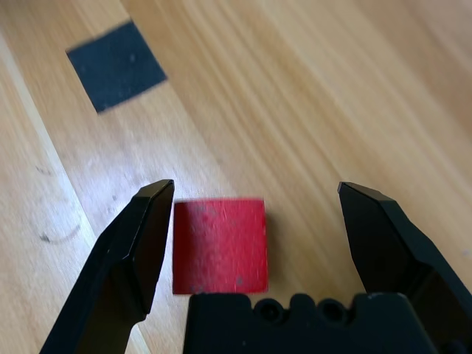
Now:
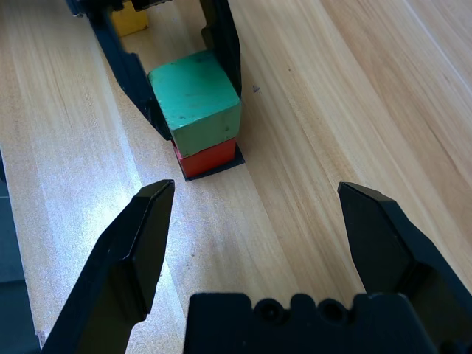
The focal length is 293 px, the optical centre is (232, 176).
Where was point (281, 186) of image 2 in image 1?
[217, 108]
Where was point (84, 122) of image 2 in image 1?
out of view
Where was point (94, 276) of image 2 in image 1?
on the gripper
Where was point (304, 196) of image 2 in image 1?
[247, 115]
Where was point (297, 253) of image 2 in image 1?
[243, 184]
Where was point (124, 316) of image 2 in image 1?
on the gripper
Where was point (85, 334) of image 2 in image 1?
on the gripper
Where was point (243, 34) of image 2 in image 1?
out of view
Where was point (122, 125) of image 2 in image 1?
[22, 68]
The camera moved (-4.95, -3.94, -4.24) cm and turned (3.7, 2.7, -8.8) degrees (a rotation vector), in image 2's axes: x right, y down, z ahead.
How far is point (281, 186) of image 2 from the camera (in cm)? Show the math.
Match in image 1: (217, 108)
Lens distortion: small
Without the rotation = (217, 108) rotated by (-3.7, -2.7, 8.8) degrees = (212, 125)
Parallax in x = 212 - 281 = -69 px
Pixels from centre = 212 - 232 = -20 px
Depth = (focal length * move right - pixels from centre * move ahead) / parallax = (293 * (-4.95) - (-20) * (-4.24)) / (-69) = (-1450.35 - 84.8) / (-69) = -1535.15 / (-69) = 22.2 cm
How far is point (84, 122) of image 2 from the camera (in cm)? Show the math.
Match in image 1: out of view, so can't triangulate
Depth by eye ~ 23.3 cm
